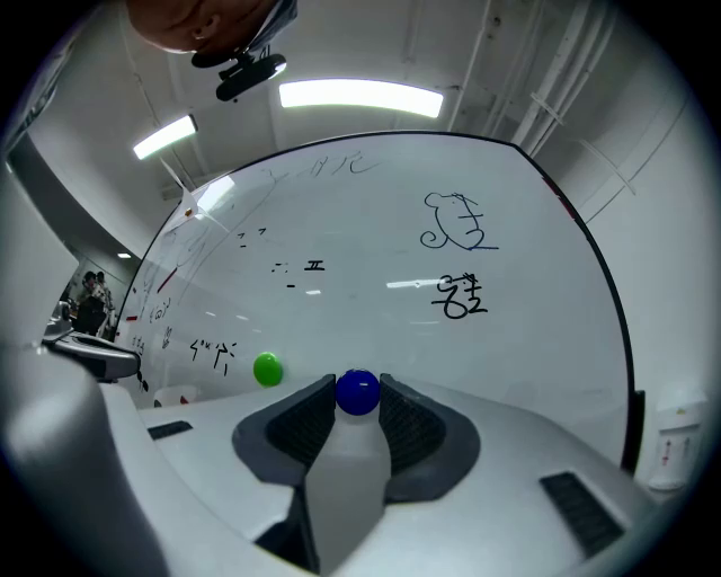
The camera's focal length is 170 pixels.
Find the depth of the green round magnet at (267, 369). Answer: Somewhere near 0.132 metres.
